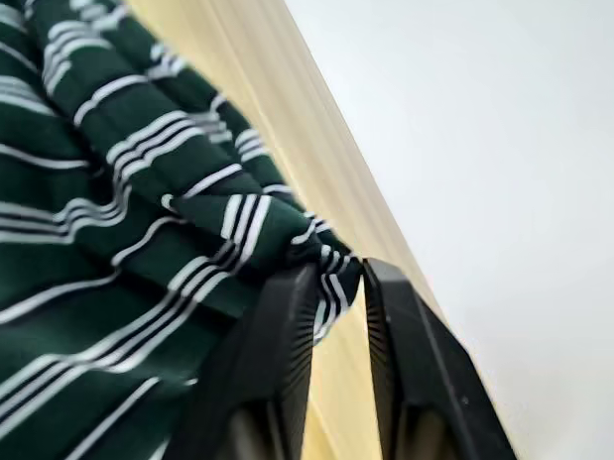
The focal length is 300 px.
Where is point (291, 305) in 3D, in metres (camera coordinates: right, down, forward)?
(-0.004, 0.017, 0.066)

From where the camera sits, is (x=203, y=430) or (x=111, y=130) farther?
(x=111, y=130)

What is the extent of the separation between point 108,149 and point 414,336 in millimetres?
105

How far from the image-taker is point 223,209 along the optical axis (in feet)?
0.293

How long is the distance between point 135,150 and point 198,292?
0.051 metres

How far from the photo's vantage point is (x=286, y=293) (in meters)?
0.069

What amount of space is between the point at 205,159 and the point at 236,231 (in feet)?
0.093

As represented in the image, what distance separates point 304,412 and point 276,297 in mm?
29

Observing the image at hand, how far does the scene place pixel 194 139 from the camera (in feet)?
0.330

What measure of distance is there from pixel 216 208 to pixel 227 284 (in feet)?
0.075

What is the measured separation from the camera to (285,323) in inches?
2.43

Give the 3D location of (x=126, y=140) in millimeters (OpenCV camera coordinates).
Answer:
(-58, -29, 99)

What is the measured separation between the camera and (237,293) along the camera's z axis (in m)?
0.091

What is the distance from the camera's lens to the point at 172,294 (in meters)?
0.092

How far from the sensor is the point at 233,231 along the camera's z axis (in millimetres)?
88

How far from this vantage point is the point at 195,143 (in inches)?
3.94

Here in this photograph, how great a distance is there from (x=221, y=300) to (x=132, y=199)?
0.147 feet

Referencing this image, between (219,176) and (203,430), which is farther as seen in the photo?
(219,176)

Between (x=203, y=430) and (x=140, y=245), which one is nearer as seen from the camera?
(x=203, y=430)

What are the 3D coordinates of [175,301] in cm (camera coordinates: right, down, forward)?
(-4.0, 2.2, 9.2)

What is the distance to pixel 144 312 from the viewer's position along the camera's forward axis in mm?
91
